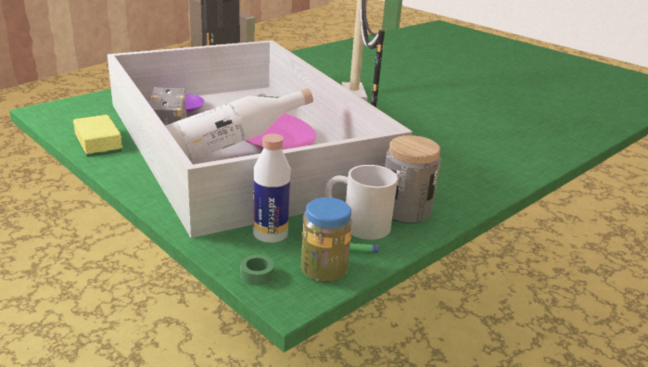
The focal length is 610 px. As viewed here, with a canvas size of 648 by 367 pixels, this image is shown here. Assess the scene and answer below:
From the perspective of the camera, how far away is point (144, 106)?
1097mm

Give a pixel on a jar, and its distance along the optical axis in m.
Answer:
[326,239], 0.831 m

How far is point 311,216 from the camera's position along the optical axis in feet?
2.724

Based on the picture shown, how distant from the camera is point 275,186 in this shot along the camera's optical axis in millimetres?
907

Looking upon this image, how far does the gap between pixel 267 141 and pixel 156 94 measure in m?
0.493

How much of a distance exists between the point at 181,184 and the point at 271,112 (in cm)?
27.6

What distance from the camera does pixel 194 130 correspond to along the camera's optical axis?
1102mm

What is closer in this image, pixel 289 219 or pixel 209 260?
pixel 209 260

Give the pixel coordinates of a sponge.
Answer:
[97, 135]

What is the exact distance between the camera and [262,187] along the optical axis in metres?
0.909

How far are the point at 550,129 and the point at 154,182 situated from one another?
904mm

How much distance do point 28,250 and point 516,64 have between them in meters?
1.808

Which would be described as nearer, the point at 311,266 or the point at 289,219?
the point at 311,266

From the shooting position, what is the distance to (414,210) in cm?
101.1

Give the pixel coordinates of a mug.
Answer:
[369,199]

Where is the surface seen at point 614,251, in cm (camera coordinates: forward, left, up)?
(247.1, -114.9, -27.1)

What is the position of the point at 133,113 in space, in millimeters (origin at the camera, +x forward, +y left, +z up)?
(1191, 373, 137)

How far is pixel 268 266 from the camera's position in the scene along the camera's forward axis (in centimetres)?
86.5

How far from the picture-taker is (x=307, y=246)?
2.795 ft

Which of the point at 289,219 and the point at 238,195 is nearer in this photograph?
the point at 238,195
